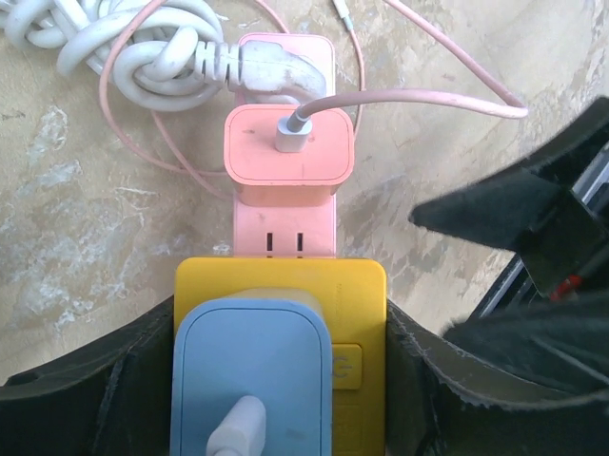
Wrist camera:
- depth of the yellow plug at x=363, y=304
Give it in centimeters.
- 11.3 centimeters.
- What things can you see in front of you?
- I can see a pink power strip, several plugs and chargers, a bundled white cable and some pink cables on a stone-like surface.
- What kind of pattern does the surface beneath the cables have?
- Mottled, stone-like beige and grey
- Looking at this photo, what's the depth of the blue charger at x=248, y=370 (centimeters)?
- 8.2 centimeters.
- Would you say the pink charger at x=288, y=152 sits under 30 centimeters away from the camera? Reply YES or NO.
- YES.
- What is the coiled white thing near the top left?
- It is a thick white power cable bundled into loops.
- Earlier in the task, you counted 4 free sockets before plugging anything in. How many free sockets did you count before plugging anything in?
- I counted 4 free sockets.
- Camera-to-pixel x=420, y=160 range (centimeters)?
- 33.3 centimeters.
